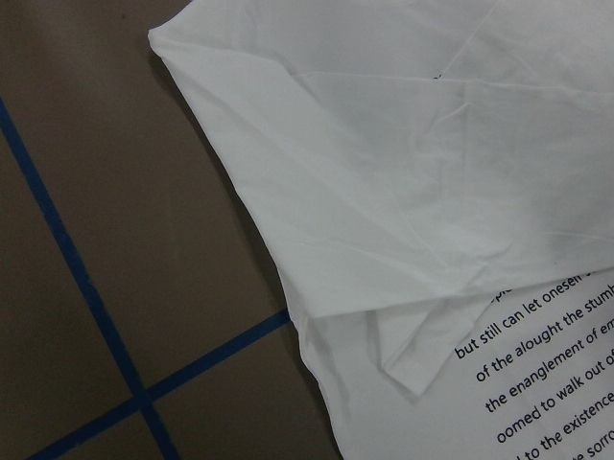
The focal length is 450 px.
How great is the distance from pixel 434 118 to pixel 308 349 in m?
0.22

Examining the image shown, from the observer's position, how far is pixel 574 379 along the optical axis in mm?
344

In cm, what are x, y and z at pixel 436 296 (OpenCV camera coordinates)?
(9.7, 4.9, 33.9)

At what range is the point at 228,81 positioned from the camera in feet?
1.22

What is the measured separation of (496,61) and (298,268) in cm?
26.3

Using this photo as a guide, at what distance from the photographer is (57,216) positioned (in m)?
0.34

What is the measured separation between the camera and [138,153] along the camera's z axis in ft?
1.15

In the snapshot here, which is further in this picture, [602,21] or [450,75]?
[602,21]

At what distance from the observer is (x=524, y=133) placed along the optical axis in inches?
15.31

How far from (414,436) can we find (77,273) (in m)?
0.27

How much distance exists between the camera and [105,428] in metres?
0.31

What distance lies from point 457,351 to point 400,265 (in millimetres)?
77

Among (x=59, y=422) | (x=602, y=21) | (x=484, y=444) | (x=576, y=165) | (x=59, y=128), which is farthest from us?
(x=602, y=21)

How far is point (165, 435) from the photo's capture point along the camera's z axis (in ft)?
1.01

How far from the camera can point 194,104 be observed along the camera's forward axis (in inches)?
14.37

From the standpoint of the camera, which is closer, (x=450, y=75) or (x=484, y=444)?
(x=484, y=444)

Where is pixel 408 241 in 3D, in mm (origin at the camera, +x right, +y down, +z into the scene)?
(78, 7, 347)

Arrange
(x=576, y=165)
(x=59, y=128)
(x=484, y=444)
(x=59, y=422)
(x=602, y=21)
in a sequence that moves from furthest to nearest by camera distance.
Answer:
(x=602, y=21)
(x=576, y=165)
(x=59, y=128)
(x=484, y=444)
(x=59, y=422)

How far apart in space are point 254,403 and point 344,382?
0.07 metres

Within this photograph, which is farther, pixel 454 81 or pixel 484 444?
pixel 454 81

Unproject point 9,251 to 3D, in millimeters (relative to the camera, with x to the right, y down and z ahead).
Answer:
(-219, 14, 326)

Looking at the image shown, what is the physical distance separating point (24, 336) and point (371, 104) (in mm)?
320

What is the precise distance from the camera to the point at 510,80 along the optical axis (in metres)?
0.40
